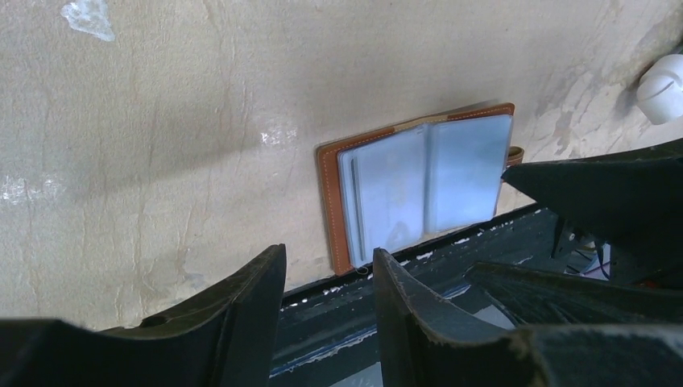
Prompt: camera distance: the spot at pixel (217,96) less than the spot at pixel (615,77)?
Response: Yes.

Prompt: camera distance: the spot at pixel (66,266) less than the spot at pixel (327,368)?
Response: Yes.

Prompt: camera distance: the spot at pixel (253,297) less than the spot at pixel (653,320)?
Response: Yes.

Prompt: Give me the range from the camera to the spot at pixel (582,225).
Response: About 21.4 centimetres.

